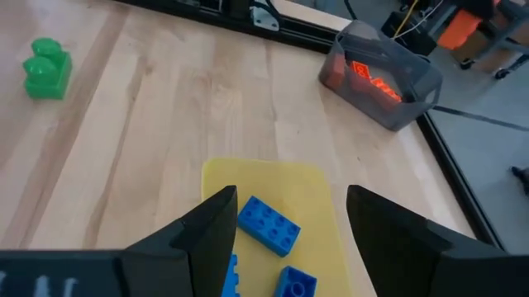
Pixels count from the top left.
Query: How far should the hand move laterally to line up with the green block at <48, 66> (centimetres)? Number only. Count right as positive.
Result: -24.2
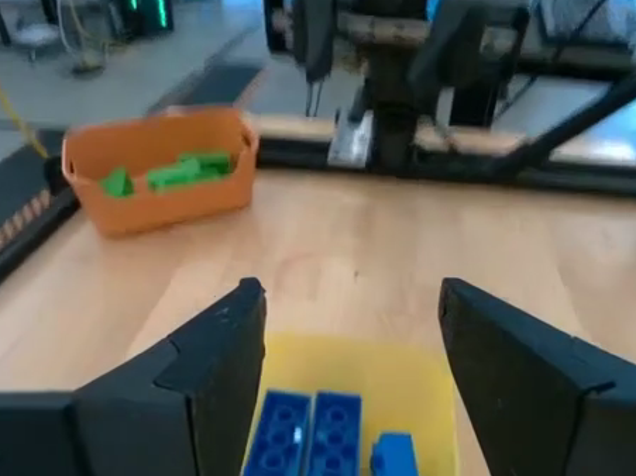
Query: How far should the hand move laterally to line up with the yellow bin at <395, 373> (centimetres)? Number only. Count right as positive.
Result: 4.7
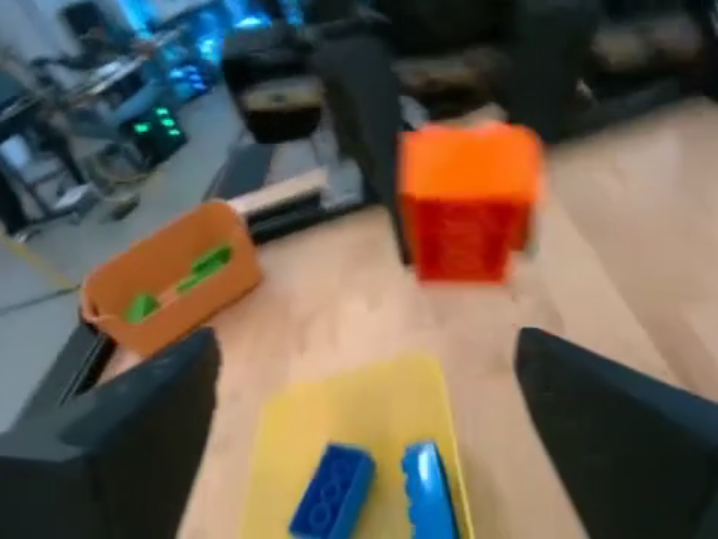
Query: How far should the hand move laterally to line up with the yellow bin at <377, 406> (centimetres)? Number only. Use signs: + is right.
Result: 2.5
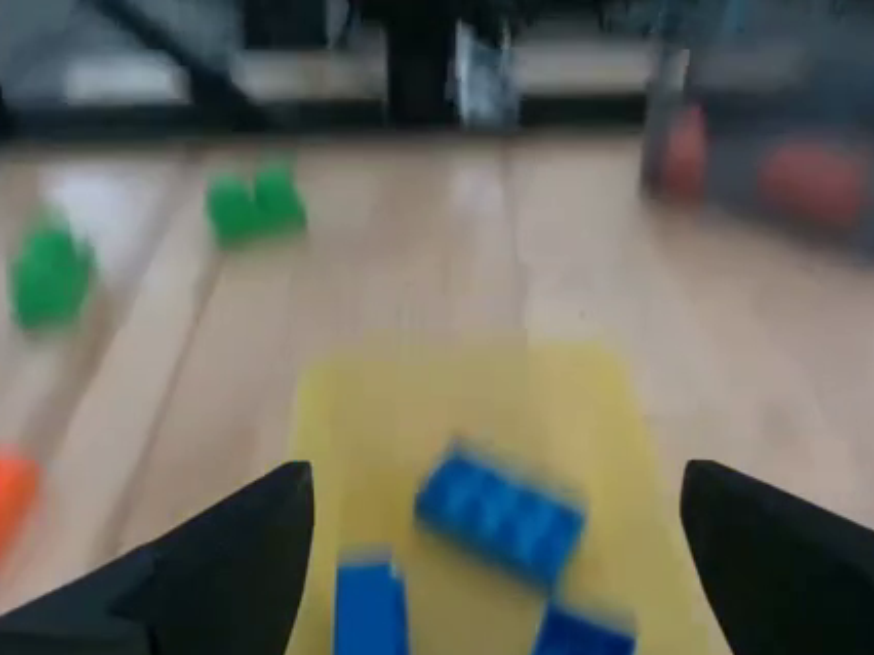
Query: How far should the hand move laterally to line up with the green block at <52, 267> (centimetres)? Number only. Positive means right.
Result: -22.3
